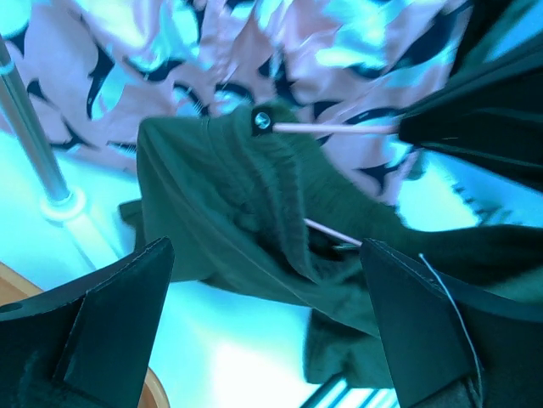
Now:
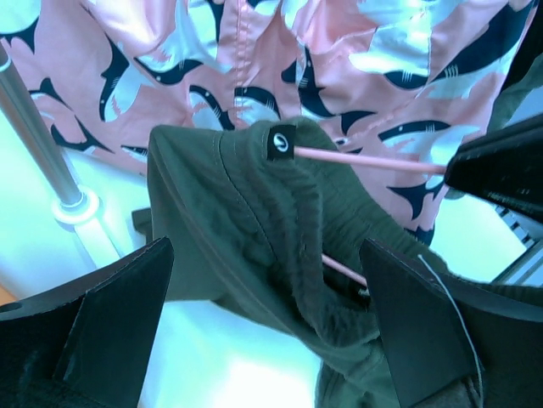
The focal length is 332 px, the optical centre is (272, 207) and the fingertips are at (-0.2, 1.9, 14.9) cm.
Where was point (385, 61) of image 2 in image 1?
[347, 56]
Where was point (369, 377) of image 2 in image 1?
[351, 313]
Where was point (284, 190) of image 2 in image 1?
[267, 162]
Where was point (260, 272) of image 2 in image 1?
[250, 237]
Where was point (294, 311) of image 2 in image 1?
[284, 265]
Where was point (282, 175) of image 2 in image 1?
[265, 148]
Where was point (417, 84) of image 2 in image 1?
[375, 75]
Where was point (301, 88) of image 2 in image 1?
[276, 82]
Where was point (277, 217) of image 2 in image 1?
[262, 187]
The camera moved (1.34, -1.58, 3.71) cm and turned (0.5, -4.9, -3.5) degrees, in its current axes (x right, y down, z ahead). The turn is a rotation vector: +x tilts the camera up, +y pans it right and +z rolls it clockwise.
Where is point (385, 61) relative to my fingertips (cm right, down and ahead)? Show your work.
Same point in image 1: (347, 56)
Lens distortion: small
Without the rotation = (347, 56) rotated by (-0.5, 4.9, 3.5) degrees = (386, 62)
Disparity in x = 386 - 385 = 1 px, too small to triangulate
Estimated depth ≈ 26.1 cm
Right of the camera = (x - centre x) × depth / focal length = (385 - 272) × 26.1 / 332 = 8.9 cm
Down from the camera = (y - centre y) × depth / focal length = (61 - 207) × 26.1 / 332 = -11.5 cm
From the fingertips = (right, down, depth) - fingertips = (8.9, -11.5, 26.1) - (-0.2, 1.9, 14.9) = (9.1, -13.4, 11.2) cm
If I closed now, would that point be between the fingertips? no
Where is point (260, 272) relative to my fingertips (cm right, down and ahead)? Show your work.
Same point in image 1: (250, 237)
Lens distortion: small
Without the rotation = (250, 237) rotated by (-0.5, 4.9, 3.5) degrees = (277, 239)
Disparity in y = 239 - 272 = -33 px
Pixels from centre = 239 - 207 = 32 px
Depth = (focal length × move down - pixels from centre × move ahead) / disparity = (332 × (-1.58) - 32 × 3.71) / (-33) = (-524.56 - 118.72) / (-33) = -643.28 / (-33) = 19.5 cm
Right of the camera = (x - centre x) × depth / focal length = (260 - 272) × 19.5 / 332 = -0.7 cm
Down from the camera = (y - centre y) × depth / focal length = (272 - 207) × 19.5 / 332 = 3.8 cm
From the fingertips = (right, down, depth) - fingertips = (-0.7, 3.8, 19.5) - (-0.2, 1.9, 14.9) = (-0.5, 1.9, 4.6) cm
If I closed now, would that point be between the fingertips? no
